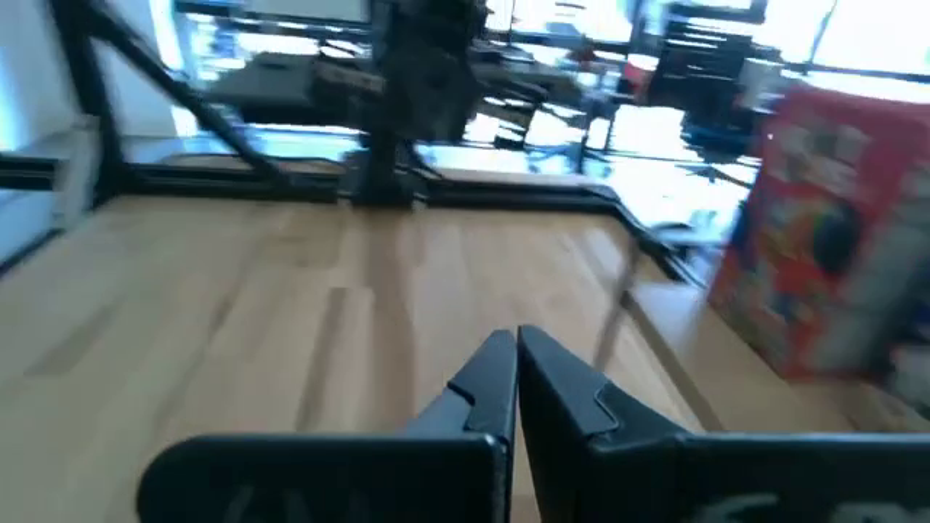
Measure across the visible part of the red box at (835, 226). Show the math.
Physical size: about 12.3 cm
Opposite edges: (785, 376), (879, 99)
Size in the image = sqrt((879 - 785)^2 + (376 - 99)^2) = 293 px
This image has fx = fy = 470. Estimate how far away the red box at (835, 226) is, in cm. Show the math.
Depth = focal length * physical size / size in the image = 470 * 12.3 / 293 = 19.7 cm
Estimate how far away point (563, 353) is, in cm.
8.5
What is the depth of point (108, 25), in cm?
55.7
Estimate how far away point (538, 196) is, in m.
0.770
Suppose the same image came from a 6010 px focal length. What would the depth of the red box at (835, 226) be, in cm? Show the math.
Depth = focal length * physical size / size in the image = 6010 * 12.3 / 293 = 252.3 cm
